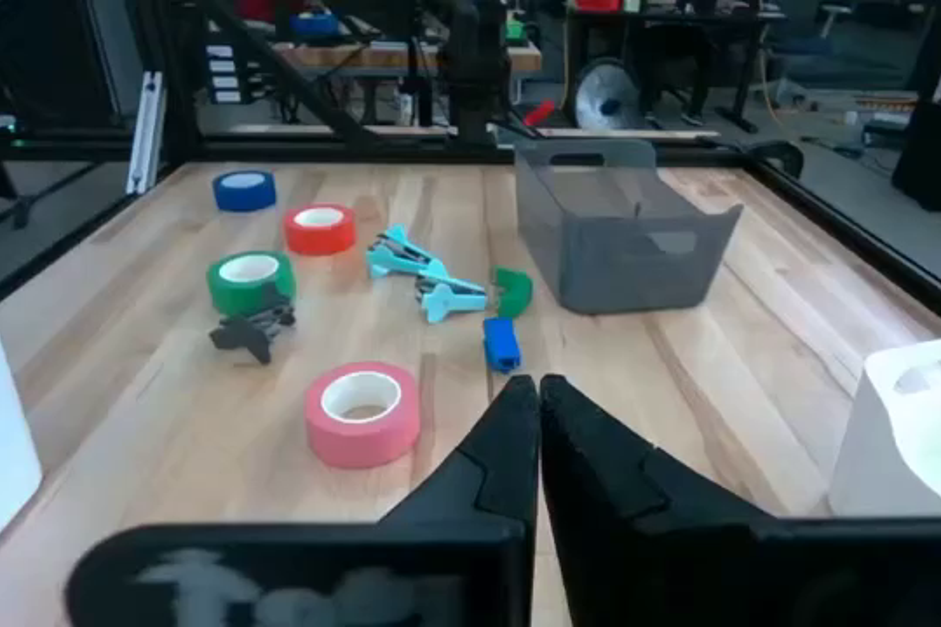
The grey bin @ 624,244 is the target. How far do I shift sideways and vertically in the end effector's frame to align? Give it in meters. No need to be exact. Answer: Right by 0.08 meters and down by 0.04 meters
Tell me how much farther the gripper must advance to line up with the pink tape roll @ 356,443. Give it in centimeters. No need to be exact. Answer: 15 centimeters
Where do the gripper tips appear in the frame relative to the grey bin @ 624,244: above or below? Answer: Below
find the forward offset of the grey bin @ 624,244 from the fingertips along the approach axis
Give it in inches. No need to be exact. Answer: 12 inches
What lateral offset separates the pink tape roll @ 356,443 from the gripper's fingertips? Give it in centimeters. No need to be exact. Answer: Left by 8 centimeters
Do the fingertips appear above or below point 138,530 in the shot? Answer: Above
